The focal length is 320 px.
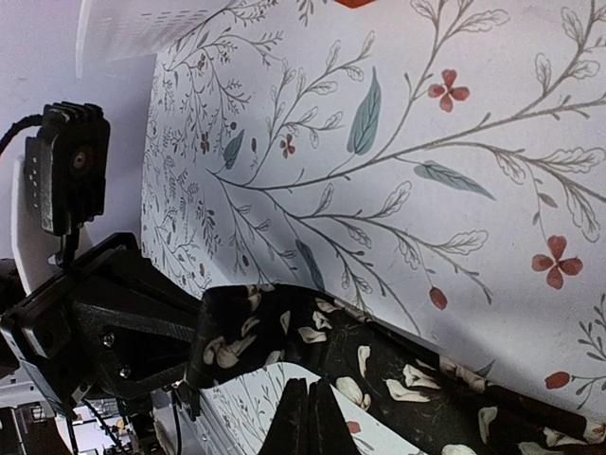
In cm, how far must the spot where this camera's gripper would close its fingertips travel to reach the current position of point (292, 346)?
5.0

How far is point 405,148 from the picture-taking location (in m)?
0.107

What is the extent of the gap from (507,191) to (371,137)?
0.182 ft

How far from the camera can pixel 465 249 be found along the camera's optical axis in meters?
0.093

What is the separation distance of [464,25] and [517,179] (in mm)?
53

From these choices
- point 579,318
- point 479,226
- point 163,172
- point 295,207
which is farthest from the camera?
point 163,172

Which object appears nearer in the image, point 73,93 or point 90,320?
point 90,320

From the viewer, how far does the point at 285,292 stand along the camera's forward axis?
137 mm

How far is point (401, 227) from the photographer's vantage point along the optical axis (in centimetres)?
11.1

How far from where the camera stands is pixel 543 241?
0.240ft

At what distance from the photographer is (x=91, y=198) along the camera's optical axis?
0.123 metres

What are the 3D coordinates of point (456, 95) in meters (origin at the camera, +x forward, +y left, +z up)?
(0.089, -0.048, 0.041)

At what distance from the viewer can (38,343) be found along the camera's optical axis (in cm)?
9.4

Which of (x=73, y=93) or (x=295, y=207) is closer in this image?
(x=295, y=207)

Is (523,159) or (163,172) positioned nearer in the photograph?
(523,159)

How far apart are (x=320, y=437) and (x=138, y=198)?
0.519 m

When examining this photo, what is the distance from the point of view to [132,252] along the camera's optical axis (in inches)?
6.04

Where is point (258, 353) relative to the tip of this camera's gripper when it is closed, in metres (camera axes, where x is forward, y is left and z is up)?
(0.032, 0.020, 0.000)

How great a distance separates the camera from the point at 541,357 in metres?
0.073

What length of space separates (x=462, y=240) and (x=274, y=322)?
82mm

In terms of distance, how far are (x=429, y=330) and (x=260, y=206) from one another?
0.114 meters

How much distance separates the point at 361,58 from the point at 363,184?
5.2 cm

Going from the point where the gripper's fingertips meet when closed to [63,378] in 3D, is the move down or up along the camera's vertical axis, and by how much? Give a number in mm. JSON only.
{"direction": "down", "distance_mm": 18}

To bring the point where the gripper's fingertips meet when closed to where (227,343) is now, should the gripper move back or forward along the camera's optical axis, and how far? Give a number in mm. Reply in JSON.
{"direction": "forward", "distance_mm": 18}

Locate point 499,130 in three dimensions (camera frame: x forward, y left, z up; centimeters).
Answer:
(8.0, -5.7, 2.8)

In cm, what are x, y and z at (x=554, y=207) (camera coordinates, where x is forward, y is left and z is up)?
(7.0, -6.8, 0.5)

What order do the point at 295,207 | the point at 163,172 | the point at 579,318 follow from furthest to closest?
the point at 163,172 → the point at 295,207 → the point at 579,318
